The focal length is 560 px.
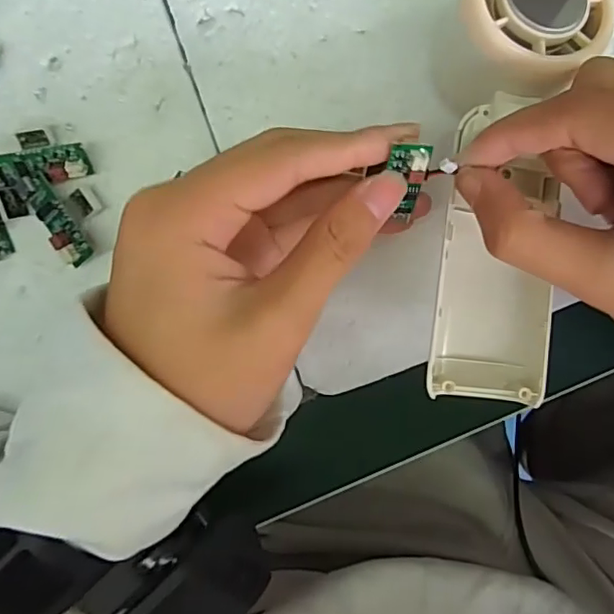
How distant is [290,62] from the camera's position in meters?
0.232

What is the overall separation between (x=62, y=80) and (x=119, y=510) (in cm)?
16.8

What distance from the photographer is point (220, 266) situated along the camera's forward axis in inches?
7.17

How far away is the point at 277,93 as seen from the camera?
0.235 metres

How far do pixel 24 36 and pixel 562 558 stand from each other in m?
0.416

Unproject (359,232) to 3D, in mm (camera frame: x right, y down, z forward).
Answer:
(19, -27, 190)

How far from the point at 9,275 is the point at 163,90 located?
97 millimetres

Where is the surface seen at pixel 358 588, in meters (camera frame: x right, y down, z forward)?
(0.032, 0.138, 0.318)

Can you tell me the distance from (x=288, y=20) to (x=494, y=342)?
0.161 metres

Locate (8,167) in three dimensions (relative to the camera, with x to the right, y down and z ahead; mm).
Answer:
(-114, -59, 238)

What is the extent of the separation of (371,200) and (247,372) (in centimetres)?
6.8

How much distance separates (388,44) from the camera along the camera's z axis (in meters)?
0.227

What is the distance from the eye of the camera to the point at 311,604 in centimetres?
29.9

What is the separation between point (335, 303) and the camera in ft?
0.816

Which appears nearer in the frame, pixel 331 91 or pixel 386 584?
pixel 331 91

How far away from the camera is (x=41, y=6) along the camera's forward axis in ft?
0.770

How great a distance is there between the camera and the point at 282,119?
238 mm

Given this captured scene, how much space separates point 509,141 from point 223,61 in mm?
134

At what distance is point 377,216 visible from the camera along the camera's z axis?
0.193 m
